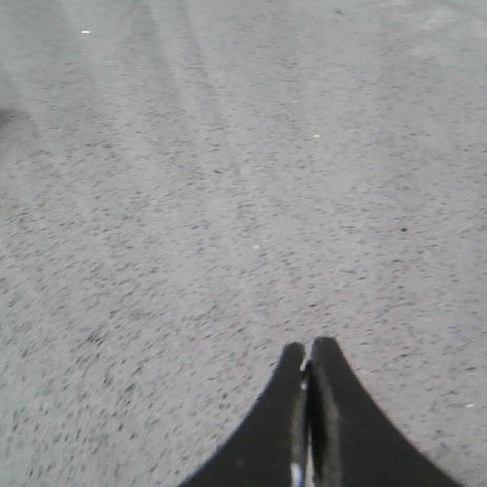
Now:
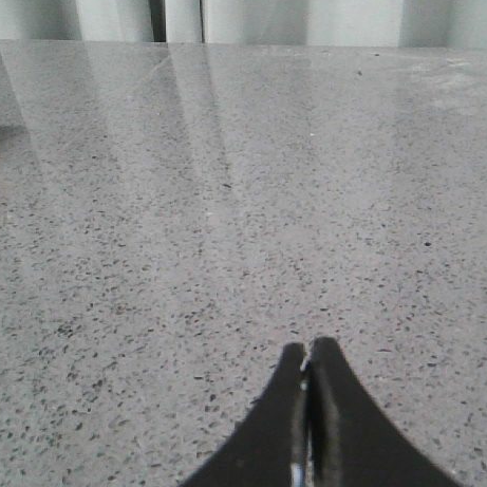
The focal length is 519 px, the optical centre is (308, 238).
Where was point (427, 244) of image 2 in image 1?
[403, 230]
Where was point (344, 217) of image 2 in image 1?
[329, 202]
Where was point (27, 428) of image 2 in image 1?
[79, 431]
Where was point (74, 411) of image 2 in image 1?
[114, 414]
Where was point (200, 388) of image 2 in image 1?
[213, 388]
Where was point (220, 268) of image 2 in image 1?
[219, 267]
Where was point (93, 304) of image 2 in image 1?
[113, 312]
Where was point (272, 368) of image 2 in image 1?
[271, 366]
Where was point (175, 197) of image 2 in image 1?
[171, 188]
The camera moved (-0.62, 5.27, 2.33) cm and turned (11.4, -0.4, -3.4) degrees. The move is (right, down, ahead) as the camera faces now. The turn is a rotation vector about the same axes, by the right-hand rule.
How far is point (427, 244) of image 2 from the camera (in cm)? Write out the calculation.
Same point in image 1: (403, 230)
Lens distortion: small
Corrected for the turn = (403, 230) rotated by (-11.4, 0.4, 3.4) degrees = (406, 340)
Parallax in y = 340 - 244 = 96 px
Pixels from centre = 340 - 238 = 102 px
Depth = (focal length * move down - pixels from centre * move ahead) / parallax = (519 * 5.27 - 102 * 2.33) / 96 = (2735.13 - 237.66) / 96 = 2497.47 / 96 = 26.0 cm
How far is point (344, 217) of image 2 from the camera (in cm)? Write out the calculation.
Same point in image 1: (329, 202)
Lens distortion: small
Corrected for the turn = (329, 202) rotated by (-11.4, 0.4, 3.4) degrees = (332, 307)
Parallax in y = 307 - 217 = 90 px
Pixels from centre = 307 - 238 = 69 px
Depth = (focal length * move down - pixels from centre * move ahead) / parallax = (519 * 5.27 - 69 * 2.33) / 90 = (2735.13 - 160.77) / 90 = 2574.36 / 90 = 28.6 cm
